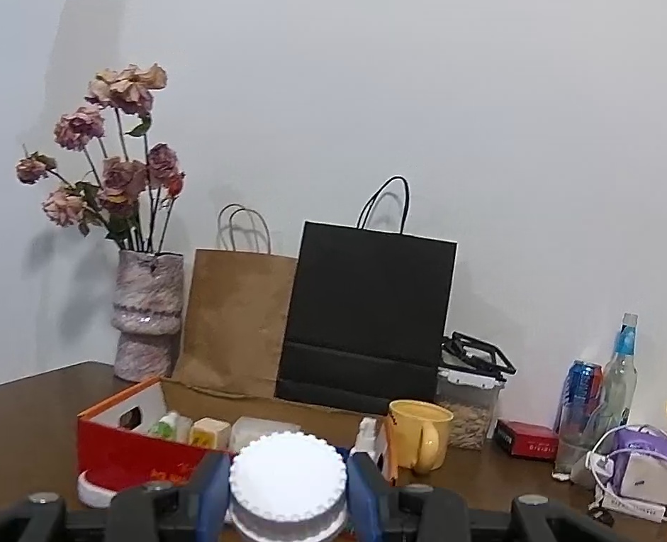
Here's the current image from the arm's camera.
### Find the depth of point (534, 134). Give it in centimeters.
around 91.0 cm

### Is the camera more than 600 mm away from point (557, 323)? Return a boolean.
true

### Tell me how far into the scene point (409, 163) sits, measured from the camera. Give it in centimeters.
around 94.9 cm

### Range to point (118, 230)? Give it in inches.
around 35.9 in

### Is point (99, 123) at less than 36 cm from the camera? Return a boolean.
false

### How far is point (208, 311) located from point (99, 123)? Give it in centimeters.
around 39.3 cm

